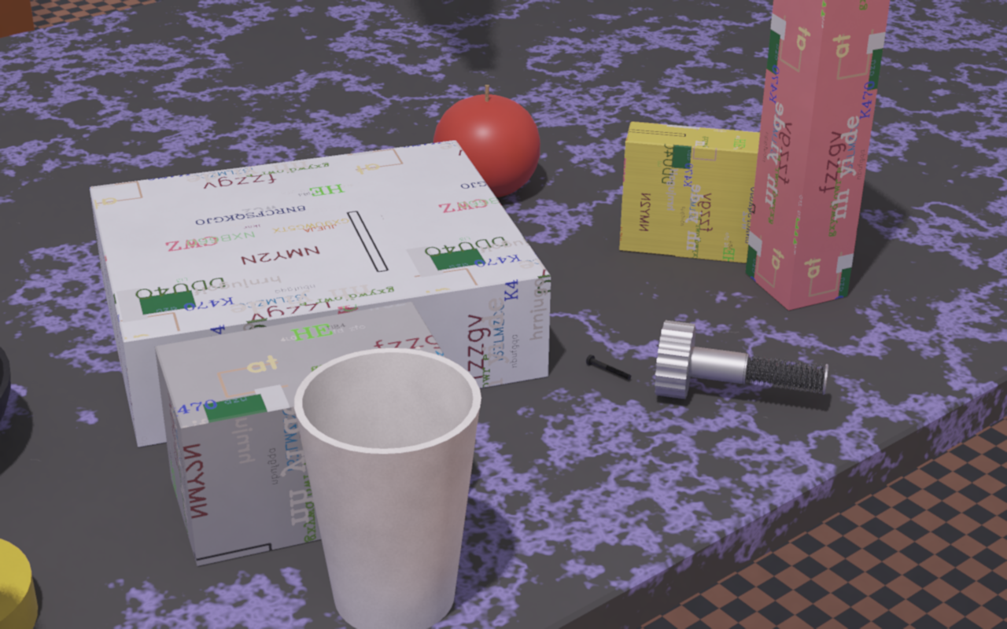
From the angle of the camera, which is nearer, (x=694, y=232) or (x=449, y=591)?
(x=449, y=591)

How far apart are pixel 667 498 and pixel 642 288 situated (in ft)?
0.64

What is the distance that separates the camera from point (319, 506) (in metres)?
0.62

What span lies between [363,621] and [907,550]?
1.61 metres

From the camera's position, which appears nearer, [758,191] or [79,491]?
[79,491]

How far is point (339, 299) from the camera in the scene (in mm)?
762

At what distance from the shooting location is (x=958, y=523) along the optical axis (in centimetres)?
218.0

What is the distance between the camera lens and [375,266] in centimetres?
79.0

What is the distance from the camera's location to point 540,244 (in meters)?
0.94

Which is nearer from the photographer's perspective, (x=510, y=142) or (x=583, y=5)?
(x=510, y=142)

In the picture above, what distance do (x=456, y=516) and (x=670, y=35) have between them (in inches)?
27.27

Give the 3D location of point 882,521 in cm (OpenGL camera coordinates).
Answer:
(52.8, -28.9, -218.1)

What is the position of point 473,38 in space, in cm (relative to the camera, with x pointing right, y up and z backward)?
(-2.3, 21.7, -122.6)

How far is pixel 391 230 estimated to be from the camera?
823 millimetres

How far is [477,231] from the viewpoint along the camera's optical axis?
2.700 ft

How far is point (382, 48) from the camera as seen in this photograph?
1.21 metres

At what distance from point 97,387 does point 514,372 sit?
0.704ft
